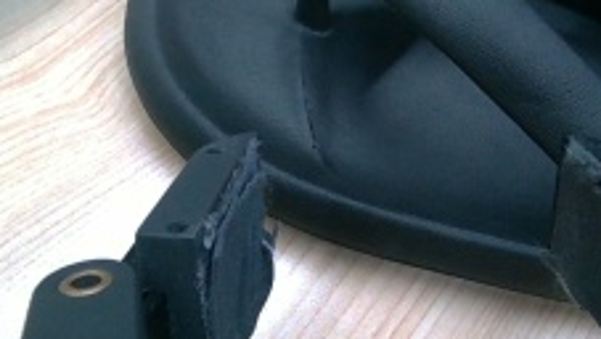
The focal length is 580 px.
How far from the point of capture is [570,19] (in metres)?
0.201

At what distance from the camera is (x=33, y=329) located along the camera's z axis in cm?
6.4

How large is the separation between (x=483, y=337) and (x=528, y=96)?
2.91 inches

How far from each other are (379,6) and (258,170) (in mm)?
109

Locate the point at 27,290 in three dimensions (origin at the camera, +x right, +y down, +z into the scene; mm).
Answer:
(-70, 31, 155)

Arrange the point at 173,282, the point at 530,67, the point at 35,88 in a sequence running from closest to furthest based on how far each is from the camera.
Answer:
1. the point at 173,282
2. the point at 530,67
3. the point at 35,88

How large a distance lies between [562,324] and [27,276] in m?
0.155

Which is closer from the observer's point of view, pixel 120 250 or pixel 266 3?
pixel 120 250

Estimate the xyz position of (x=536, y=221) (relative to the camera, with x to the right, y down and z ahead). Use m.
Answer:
(0.068, 0.015, 0.159)

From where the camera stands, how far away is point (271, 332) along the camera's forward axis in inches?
6.23

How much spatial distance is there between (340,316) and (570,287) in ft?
0.258

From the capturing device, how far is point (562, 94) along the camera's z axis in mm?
137

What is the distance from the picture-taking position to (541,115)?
0.138 meters

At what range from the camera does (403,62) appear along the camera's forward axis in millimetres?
179

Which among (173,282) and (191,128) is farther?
(191,128)

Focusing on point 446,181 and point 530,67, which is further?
point 446,181

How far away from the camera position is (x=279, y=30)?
0.180 m

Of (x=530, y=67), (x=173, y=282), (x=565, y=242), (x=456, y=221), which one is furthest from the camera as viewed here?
(x=456, y=221)

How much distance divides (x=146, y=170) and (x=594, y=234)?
0.417 ft

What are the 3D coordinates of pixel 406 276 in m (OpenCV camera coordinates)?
(0.032, 0.032, 0.171)

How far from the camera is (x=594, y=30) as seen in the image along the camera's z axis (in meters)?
0.201

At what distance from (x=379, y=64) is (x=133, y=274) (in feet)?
0.403

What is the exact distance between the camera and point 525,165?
0.165m
